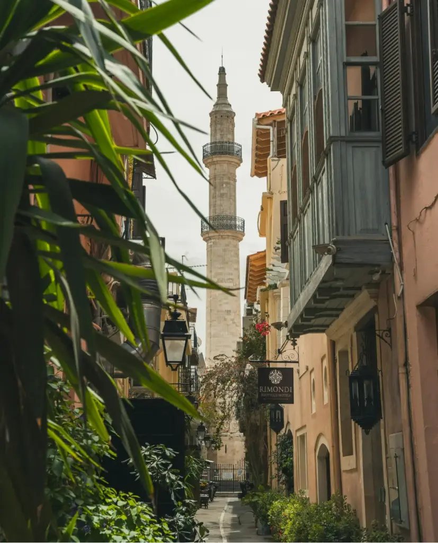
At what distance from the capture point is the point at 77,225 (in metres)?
2.14

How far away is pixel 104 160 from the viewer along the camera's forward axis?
2428 millimetres

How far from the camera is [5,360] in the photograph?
7.53 feet

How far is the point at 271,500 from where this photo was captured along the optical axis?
776 inches

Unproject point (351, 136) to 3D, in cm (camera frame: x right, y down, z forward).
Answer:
(151, -153, 918)

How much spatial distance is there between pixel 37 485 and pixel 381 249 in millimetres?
7166

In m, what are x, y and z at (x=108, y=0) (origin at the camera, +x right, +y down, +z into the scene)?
(-0.38, -0.94, 2.81)

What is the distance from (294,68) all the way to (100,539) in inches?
366

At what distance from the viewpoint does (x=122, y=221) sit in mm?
16109

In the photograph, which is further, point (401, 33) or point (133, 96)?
point (401, 33)

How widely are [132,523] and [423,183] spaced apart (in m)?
4.28

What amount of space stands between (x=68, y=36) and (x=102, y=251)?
26.1ft

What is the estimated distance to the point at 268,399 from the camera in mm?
17625

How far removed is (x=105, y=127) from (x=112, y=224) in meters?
0.39

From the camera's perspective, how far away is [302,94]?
480 inches

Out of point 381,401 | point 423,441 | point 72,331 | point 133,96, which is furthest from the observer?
point 381,401

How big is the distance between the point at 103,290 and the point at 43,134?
1.74 ft

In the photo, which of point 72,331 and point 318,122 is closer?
point 72,331

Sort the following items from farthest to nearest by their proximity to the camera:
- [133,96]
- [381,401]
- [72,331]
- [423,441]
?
[381,401] > [423,441] > [133,96] > [72,331]

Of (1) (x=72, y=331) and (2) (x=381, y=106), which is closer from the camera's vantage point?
(1) (x=72, y=331)

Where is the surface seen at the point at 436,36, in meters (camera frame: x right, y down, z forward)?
(2.00, -2.16, 7.44)

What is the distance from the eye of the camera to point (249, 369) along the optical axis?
27.8 meters

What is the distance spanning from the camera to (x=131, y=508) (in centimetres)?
656
